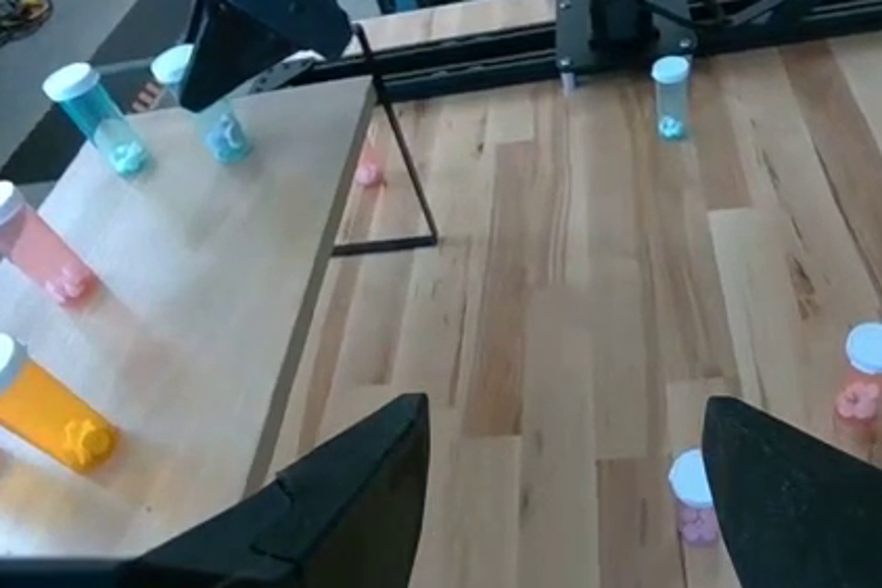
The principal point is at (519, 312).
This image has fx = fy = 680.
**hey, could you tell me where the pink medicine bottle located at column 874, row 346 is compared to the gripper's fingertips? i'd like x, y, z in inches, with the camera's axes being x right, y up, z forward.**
[6.5, 0.1, 8.7]

